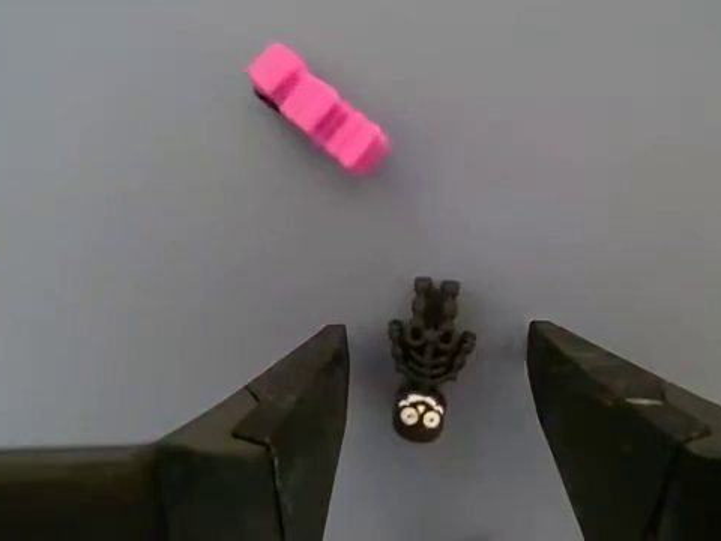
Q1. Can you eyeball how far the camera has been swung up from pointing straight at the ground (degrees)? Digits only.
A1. 7

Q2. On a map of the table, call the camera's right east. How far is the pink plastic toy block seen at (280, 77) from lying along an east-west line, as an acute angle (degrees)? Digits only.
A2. 43

